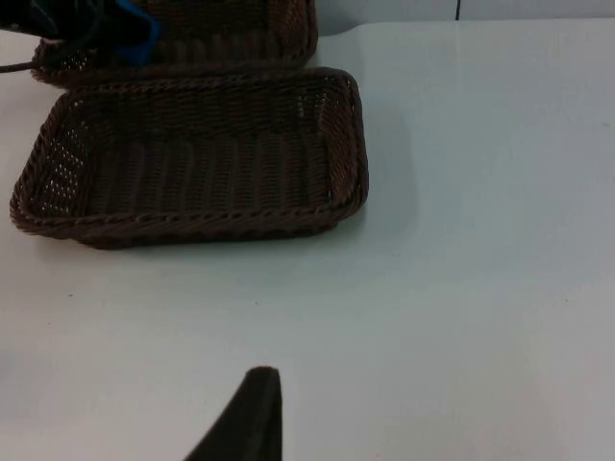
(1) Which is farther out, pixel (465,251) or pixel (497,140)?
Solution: pixel (497,140)
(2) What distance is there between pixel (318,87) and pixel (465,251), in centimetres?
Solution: 21.1
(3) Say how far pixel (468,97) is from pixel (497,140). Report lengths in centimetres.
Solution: 7.3
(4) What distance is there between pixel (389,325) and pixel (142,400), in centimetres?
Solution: 18.9
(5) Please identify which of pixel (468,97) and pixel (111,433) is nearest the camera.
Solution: pixel (111,433)
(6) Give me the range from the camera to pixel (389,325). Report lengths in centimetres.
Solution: 44.6
